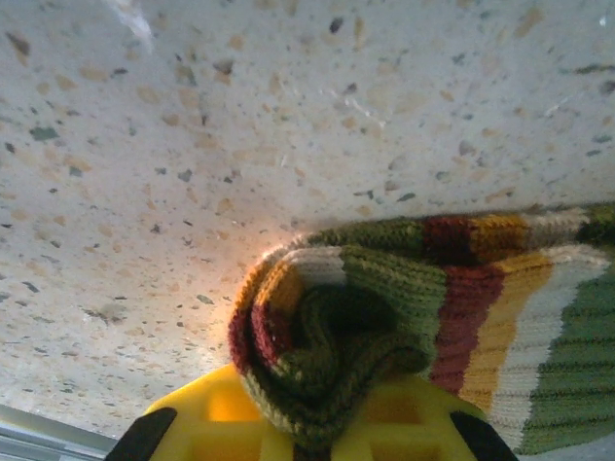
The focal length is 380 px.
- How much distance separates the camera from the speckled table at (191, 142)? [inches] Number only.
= 2.3
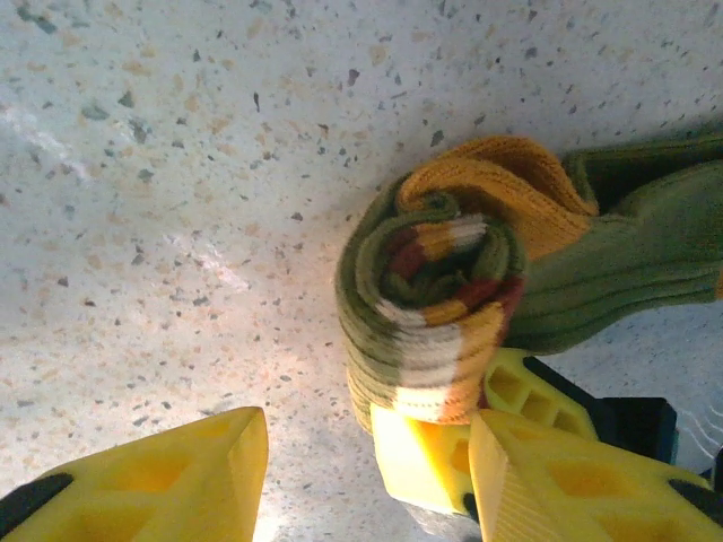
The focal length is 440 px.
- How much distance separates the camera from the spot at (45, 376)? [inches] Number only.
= 4.5
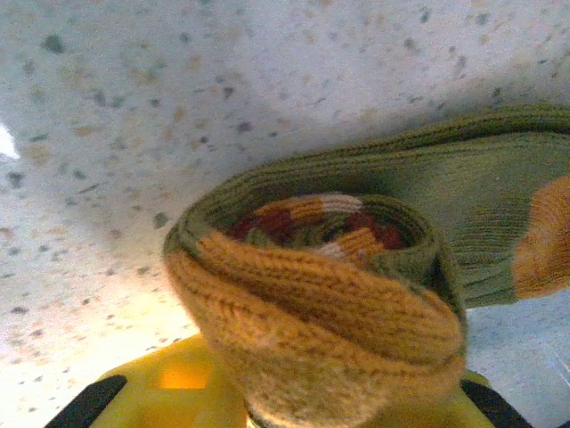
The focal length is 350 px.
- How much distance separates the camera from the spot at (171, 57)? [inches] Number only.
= 2.4
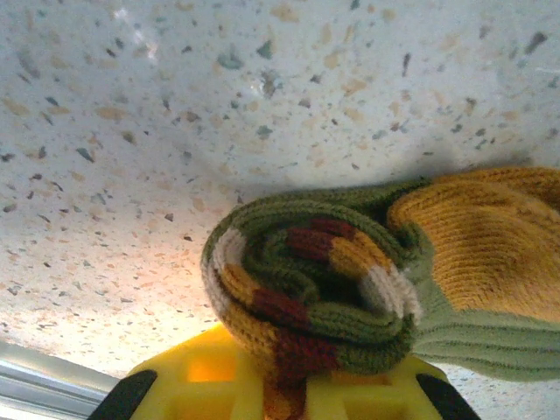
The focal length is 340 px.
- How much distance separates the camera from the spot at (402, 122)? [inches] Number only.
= 2.6
